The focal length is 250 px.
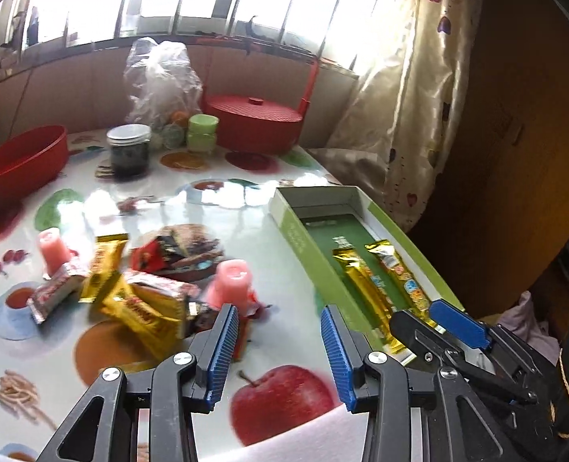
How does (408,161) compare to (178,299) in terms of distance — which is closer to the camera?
(178,299)

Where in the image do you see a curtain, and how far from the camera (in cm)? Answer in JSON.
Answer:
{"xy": [400, 100], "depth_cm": 57.3}

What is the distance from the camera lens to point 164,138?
38.4cm

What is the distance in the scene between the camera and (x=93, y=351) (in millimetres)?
134

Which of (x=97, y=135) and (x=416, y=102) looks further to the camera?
(x=416, y=102)

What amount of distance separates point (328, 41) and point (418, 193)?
54.4 centimetres

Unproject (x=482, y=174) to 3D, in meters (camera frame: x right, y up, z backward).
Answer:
(0.714, 0.218, -0.663)

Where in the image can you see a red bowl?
(22, 164)

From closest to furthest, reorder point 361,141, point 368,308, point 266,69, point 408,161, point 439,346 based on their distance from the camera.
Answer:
point 439,346
point 368,308
point 266,69
point 408,161
point 361,141

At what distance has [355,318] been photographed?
19.8cm

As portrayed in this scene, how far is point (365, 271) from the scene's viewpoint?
0.249 m

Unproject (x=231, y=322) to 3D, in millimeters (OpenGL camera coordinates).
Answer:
(-24, -41, -103)

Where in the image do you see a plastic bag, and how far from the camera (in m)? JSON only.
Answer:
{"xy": [158, 76], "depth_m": 0.328}

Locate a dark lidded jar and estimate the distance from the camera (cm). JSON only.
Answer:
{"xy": [128, 150], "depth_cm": 29.8}

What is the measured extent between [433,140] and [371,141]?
211mm

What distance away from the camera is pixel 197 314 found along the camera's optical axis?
165mm

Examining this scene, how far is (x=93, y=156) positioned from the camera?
33.1cm

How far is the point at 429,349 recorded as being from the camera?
10.4cm

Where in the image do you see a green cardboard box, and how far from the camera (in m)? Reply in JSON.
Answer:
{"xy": [299, 236], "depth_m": 0.264}

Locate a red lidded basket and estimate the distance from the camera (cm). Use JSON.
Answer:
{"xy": [255, 120], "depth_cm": 41.6}

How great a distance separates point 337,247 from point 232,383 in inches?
8.04

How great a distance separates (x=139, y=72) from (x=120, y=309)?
0.428 meters

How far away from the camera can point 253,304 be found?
0.697 ft
